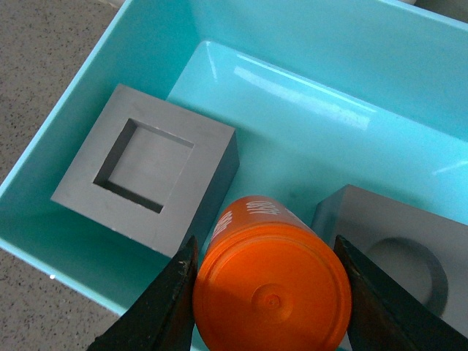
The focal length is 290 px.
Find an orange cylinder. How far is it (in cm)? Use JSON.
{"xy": [272, 290], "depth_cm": 8.0}
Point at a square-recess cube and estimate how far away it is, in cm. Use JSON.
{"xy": [150, 175], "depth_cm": 19.6}
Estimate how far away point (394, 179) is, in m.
0.254
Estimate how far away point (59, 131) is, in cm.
18.1
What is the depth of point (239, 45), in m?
0.281
